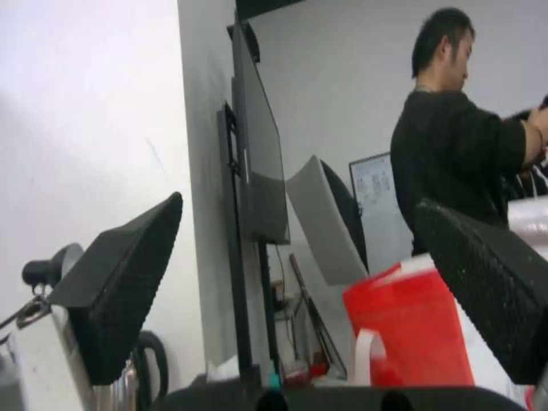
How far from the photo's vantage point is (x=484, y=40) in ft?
8.98

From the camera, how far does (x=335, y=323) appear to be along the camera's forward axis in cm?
279.4

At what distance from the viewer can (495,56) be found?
269.3 centimetres

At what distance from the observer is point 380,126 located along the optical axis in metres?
3.07

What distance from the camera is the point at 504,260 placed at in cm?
7.7

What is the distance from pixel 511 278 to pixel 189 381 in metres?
0.94

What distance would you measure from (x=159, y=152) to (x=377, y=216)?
7.347 ft

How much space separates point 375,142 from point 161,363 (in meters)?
2.82

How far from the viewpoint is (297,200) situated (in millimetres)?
1910

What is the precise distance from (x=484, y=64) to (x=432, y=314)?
10.955 ft

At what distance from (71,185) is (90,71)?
31.4 centimetres

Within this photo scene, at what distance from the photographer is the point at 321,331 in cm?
274.4

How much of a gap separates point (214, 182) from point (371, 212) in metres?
2.00

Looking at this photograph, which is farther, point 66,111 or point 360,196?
point 360,196

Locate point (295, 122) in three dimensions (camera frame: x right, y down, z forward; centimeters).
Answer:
(23.1, -74.9, 333.3)

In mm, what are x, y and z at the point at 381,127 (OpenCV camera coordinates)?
(1166, -648, 3065)

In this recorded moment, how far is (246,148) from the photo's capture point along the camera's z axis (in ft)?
2.82

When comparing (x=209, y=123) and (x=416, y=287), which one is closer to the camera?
(x=416, y=287)

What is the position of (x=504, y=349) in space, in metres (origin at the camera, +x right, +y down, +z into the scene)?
(0.065, 0.031, 0.078)

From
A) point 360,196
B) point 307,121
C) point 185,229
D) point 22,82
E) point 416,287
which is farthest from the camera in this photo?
point 307,121

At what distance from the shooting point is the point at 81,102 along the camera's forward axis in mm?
972

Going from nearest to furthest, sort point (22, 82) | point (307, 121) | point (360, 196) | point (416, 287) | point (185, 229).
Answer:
1. point (416, 287)
2. point (185, 229)
3. point (22, 82)
4. point (360, 196)
5. point (307, 121)
